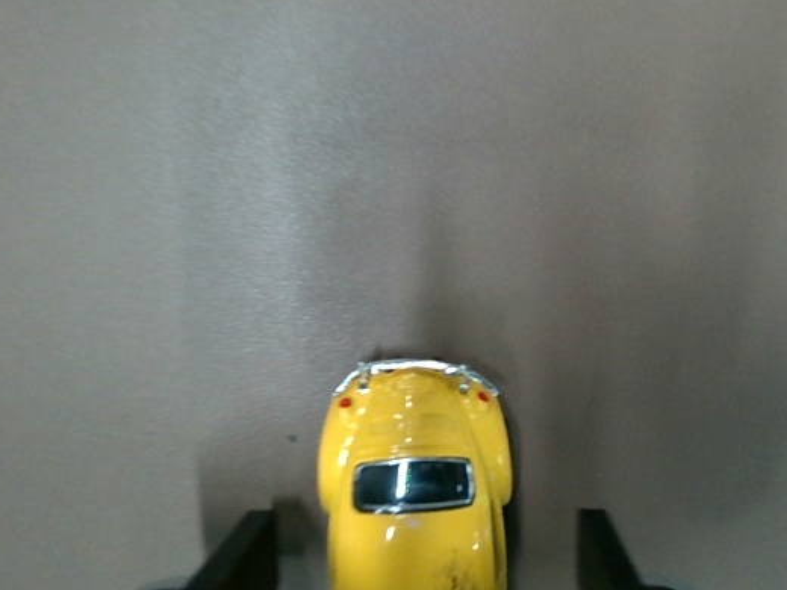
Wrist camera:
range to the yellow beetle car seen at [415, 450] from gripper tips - 0.05 meters.
